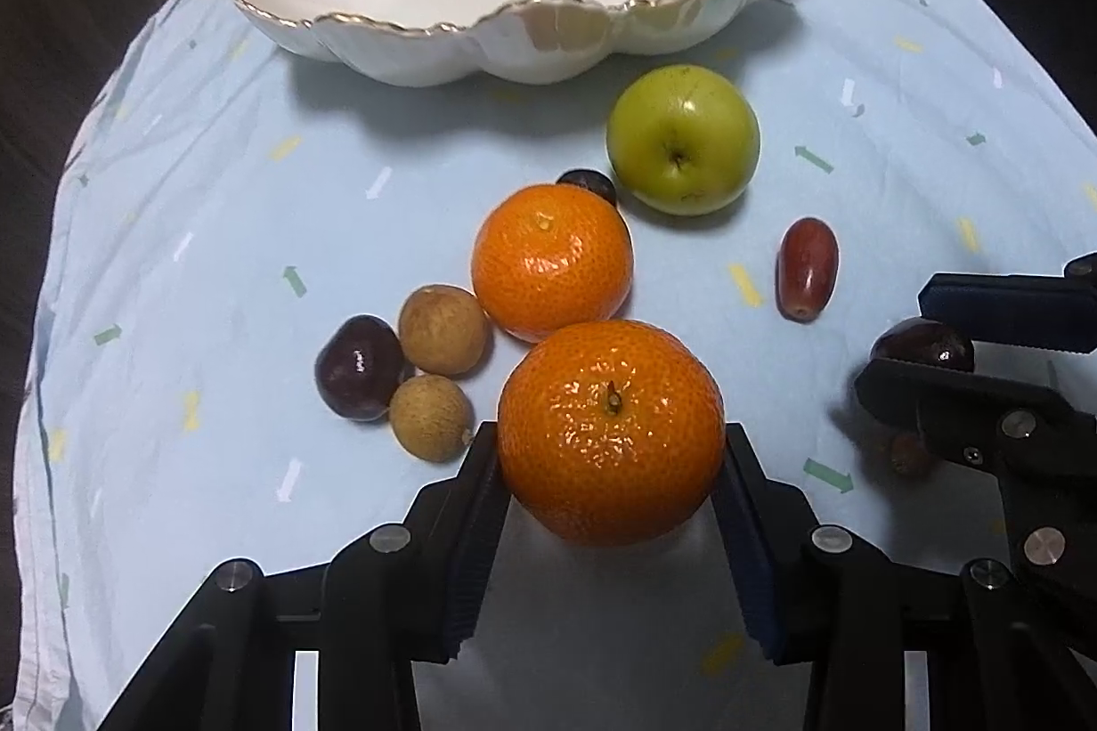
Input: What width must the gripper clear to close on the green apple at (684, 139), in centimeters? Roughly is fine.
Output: I'd estimate 5 cm.
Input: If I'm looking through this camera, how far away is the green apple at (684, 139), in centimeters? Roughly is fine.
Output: Approximately 15 cm.
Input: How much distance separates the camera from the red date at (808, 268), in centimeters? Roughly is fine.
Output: Roughly 16 cm.
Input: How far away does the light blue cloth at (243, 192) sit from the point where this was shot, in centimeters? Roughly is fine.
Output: Estimated at 19 cm.
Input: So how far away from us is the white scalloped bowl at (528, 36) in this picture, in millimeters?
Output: Depth: 149 mm.
